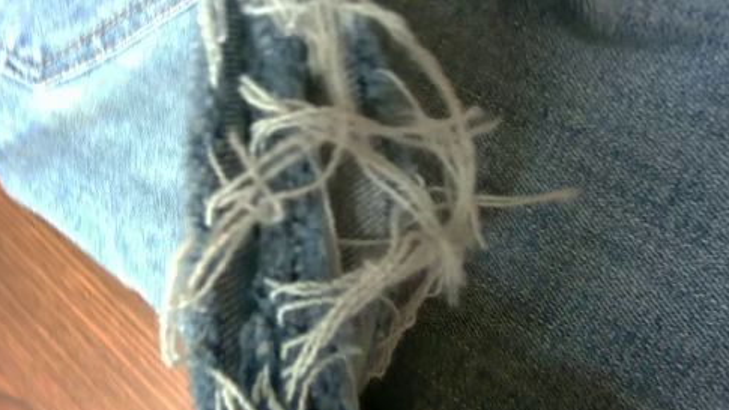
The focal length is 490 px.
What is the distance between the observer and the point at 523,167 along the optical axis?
122 millimetres

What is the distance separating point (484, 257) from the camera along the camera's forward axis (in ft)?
0.403

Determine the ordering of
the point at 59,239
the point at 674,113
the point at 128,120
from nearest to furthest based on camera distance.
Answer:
1. the point at 674,113
2. the point at 128,120
3. the point at 59,239

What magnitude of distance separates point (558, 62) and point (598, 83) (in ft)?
0.033

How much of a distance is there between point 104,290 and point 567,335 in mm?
160

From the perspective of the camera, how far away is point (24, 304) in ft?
0.642

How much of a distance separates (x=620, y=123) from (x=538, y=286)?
42 mm

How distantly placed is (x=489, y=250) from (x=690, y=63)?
0.192ft

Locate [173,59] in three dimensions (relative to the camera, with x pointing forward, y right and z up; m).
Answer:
(0.133, -0.054, 0.041)

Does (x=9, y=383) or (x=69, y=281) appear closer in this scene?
(x=69, y=281)

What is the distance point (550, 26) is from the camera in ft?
0.387

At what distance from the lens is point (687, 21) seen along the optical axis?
11.0 cm

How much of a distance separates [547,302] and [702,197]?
1.57 inches

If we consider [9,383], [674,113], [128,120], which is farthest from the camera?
[9,383]

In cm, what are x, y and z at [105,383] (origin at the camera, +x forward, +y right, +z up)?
(18.6, -10.4, -7.2)

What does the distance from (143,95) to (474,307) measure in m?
0.107

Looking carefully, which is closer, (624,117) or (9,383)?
(624,117)

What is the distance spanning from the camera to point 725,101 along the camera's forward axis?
0.111 m

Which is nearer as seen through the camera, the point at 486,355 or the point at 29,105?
the point at 486,355

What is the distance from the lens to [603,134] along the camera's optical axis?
118 millimetres

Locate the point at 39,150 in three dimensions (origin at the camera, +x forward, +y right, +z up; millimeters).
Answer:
(143, -102, 17)

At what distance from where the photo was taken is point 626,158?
117mm

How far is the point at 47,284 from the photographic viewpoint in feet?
0.621
